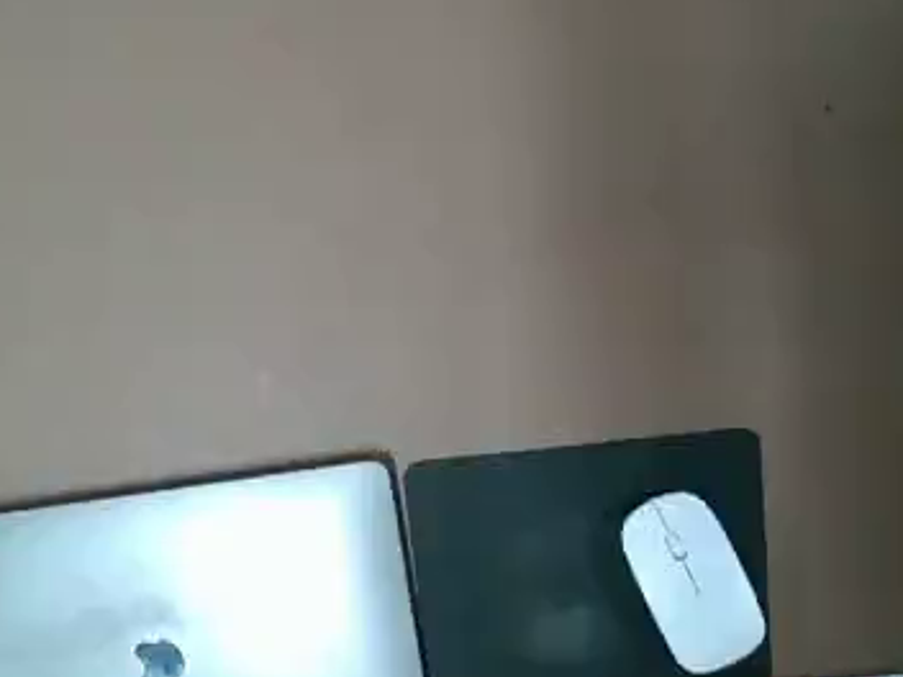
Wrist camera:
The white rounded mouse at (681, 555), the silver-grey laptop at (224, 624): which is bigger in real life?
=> The silver-grey laptop
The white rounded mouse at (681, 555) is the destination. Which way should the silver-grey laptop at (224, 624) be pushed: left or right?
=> Right
